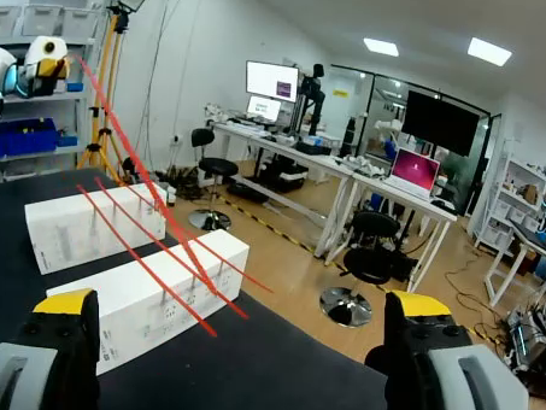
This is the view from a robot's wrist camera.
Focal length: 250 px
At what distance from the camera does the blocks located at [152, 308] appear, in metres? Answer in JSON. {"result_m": 0.24}
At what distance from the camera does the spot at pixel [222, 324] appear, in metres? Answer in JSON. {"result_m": 0.35}
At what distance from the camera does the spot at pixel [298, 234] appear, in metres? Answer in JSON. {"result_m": 2.32}
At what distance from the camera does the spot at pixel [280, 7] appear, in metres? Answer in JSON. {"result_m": 3.09}
